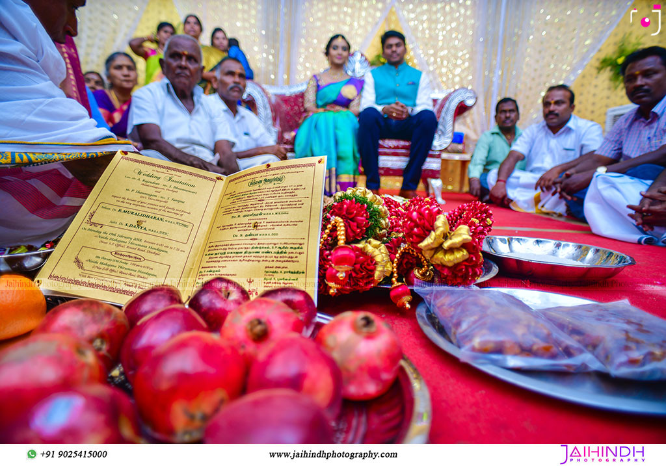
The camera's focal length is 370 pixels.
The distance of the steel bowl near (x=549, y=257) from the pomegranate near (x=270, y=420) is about 65.2 cm.
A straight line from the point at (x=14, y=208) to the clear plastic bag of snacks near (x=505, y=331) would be 71.2 cm long.
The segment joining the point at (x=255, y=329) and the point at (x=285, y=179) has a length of 25.8 cm.
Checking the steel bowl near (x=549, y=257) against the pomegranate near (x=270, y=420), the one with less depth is the pomegranate.
